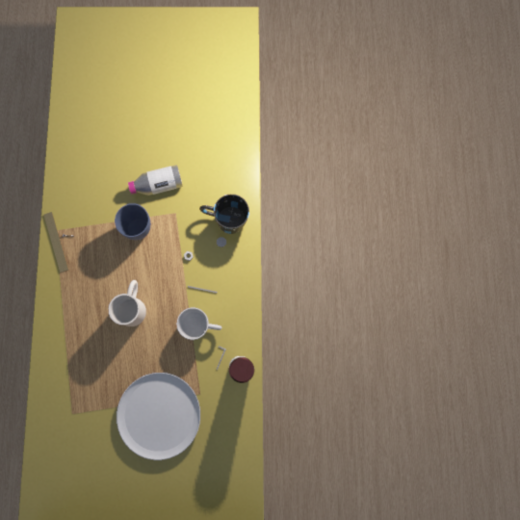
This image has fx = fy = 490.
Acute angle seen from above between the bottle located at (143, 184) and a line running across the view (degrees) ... 16
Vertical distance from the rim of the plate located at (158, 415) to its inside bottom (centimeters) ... 1.2
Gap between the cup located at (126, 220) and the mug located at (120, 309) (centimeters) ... 9.5
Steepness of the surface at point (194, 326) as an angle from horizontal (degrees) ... 0
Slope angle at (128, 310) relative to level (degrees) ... 0
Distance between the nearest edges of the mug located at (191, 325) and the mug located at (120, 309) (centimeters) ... 8.2
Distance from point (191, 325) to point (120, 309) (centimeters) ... 17.0
